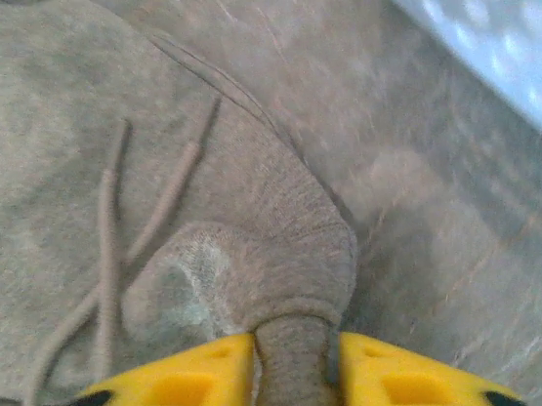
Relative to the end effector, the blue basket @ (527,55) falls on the right.
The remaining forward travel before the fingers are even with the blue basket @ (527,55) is 4 centimeters.
